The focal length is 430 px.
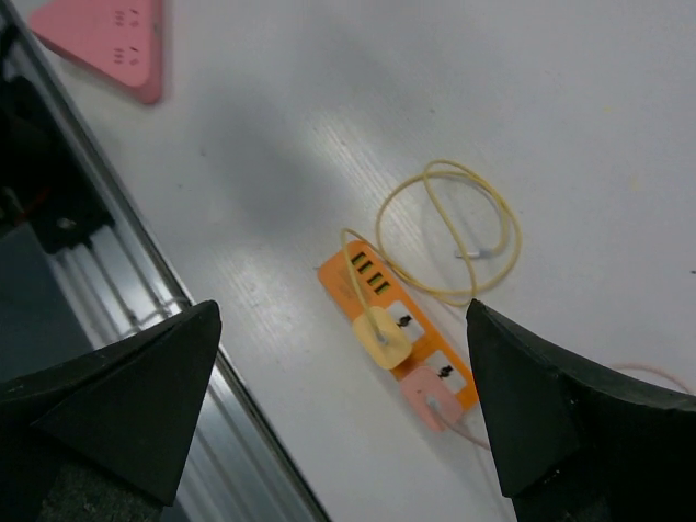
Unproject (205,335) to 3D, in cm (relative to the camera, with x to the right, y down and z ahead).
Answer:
(-4.5, 2.3, 13.8)

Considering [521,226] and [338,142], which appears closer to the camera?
[521,226]

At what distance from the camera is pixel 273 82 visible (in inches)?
16.78

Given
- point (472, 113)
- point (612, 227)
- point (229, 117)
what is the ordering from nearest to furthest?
point (612, 227), point (472, 113), point (229, 117)

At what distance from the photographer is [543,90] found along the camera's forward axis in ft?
1.27

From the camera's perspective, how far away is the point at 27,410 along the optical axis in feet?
0.22

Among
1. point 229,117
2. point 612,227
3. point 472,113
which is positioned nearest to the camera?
point 612,227

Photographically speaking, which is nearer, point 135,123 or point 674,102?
point 674,102

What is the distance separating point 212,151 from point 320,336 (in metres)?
0.21

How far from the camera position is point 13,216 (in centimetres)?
43.7

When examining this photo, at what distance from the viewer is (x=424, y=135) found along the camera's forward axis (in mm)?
395

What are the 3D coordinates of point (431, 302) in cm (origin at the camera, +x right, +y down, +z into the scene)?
(7.1, 3.5, 36.9)

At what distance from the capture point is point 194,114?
43.3 centimetres

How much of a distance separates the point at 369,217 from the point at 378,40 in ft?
0.59

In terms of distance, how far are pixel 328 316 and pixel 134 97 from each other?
0.29 metres

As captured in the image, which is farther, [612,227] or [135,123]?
[135,123]

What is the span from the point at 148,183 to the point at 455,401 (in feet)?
1.15

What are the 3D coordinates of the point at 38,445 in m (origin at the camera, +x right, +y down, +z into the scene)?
(-0.048, 0.029, 0.068)

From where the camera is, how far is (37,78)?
0.46 metres

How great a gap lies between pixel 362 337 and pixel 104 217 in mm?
291

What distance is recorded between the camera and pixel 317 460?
0.36 metres

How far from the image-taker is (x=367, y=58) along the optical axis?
416 mm

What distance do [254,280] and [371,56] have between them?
24.2 centimetres
